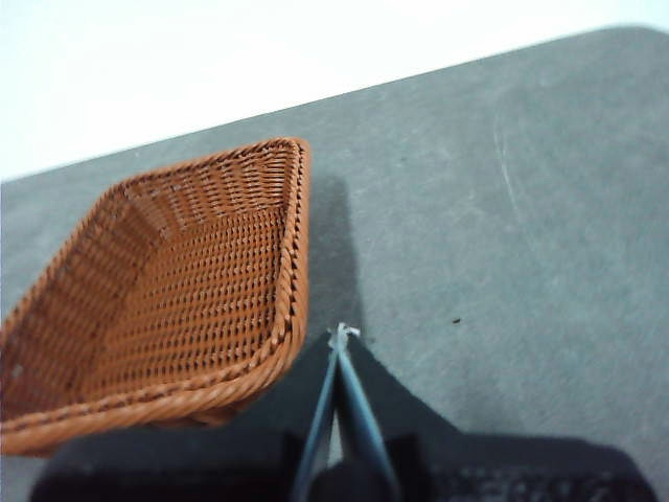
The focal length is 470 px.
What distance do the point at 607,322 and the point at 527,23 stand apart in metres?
0.557

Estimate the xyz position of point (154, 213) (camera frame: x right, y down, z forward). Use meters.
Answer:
(-0.174, -0.033, 0.436)

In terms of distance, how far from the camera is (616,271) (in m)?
0.287

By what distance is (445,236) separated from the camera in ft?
1.170

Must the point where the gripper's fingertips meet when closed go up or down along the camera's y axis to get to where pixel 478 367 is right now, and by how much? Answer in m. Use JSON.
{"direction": "down", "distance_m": 0.038}

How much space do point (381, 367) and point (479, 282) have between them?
0.716 feet

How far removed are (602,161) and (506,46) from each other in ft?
1.222

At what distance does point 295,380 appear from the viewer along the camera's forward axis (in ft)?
0.313

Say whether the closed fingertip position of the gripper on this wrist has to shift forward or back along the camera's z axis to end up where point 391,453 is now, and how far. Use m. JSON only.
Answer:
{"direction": "back", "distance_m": 0.065}

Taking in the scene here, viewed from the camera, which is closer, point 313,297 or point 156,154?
point 313,297

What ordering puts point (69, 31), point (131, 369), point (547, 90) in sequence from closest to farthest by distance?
point (131, 369) < point (547, 90) < point (69, 31)

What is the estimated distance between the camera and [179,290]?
36.7cm

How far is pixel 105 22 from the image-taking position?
63.2cm

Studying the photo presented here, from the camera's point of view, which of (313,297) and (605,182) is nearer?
(313,297)

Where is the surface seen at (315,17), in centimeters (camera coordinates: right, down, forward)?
(-3.8, -31.7, 64.6)

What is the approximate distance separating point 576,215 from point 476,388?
16.6 cm

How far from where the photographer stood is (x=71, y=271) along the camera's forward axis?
1.139 feet

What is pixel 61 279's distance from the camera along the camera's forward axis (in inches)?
13.14

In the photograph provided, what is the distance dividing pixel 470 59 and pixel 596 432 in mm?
604

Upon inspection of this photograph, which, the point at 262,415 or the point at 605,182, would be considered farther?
the point at 605,182

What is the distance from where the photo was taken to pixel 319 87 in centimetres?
70.0

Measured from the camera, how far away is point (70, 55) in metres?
0.652

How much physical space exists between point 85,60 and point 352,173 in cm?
44.9

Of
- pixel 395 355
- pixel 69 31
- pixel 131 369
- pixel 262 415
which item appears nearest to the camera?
pixel 262 415

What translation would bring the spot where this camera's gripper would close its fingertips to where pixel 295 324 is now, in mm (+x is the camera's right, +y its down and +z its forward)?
(-23, 11, 95)

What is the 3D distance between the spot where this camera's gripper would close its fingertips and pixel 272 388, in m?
0.043

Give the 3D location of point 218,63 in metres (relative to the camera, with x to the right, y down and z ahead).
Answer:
(-0.176, -0.265, 0.672)
